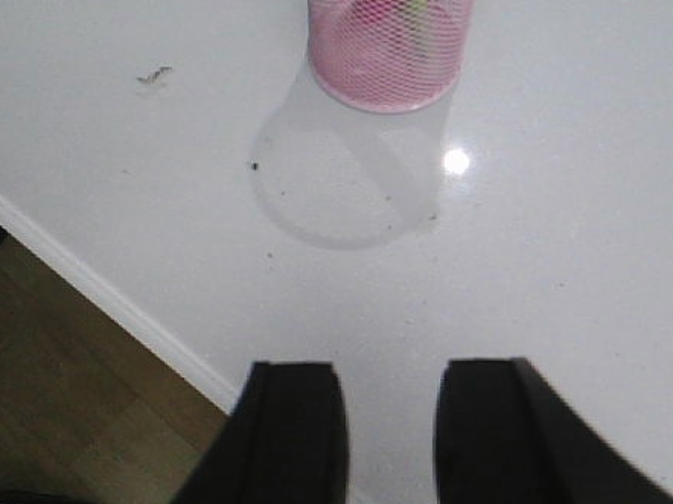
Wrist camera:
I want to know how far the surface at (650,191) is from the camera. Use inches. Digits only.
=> 14.0
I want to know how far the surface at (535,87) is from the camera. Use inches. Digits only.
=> 15.0
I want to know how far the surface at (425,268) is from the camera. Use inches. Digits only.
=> 13.3
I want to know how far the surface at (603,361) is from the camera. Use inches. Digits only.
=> 12.5
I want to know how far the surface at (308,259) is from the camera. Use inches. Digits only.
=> 13.4
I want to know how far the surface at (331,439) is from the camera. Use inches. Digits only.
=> 3.8
